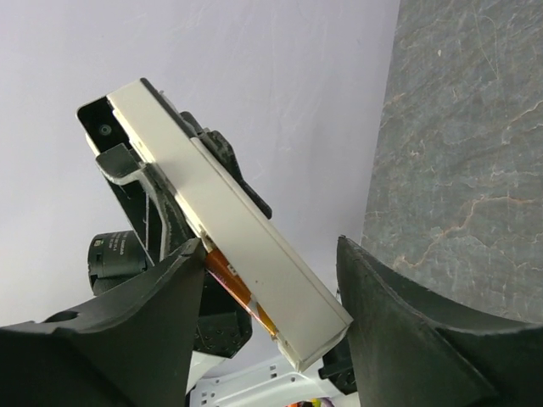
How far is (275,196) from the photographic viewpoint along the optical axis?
0.726 metres

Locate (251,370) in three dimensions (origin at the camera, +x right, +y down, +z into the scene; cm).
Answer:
(-2.6, 21.7, 47.4)

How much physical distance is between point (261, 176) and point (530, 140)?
44.6 centimetres

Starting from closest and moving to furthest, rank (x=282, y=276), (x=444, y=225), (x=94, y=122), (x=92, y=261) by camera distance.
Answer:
1. (x=282, y=276)
2. (x=94, y=122)
3. (x=92, y=261)
4. (x=444, y=225)

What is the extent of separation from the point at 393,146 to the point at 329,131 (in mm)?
138

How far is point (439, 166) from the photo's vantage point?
505 millimetres

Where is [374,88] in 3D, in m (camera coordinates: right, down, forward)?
(0.204, -0.228, 0.722)

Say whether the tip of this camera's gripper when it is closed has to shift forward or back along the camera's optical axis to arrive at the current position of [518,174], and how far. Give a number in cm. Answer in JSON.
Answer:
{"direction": "forward", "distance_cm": 23.1}

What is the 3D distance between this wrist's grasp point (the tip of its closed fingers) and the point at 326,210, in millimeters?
611

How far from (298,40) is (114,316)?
700 millimetres

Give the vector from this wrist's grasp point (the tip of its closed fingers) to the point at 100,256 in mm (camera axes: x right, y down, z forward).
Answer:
(-137, 25, 144)

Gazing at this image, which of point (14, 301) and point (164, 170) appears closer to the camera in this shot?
point (164, 170)

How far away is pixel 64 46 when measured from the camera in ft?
2.019

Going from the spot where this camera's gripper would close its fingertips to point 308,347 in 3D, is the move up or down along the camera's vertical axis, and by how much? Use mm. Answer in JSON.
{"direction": "down", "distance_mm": 27}

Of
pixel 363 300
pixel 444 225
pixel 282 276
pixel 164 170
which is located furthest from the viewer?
pixel 444 225

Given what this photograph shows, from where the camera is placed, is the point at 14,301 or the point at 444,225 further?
the point at 14,301

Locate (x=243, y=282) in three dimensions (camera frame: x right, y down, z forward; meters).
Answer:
(-0.010, 0.029, 0.136)

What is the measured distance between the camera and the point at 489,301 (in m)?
0.398

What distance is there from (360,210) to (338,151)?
0.434ft

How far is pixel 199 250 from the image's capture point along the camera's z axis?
13.6 cm

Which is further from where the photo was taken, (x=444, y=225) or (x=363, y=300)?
(x=444, y=225)

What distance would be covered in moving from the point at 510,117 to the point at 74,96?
65.3cm

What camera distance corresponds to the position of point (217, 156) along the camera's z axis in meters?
0.153

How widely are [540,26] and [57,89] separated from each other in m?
0.691

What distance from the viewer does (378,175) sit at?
26.49 inches

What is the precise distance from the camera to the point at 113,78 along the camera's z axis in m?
0.637

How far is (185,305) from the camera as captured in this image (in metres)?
0.112
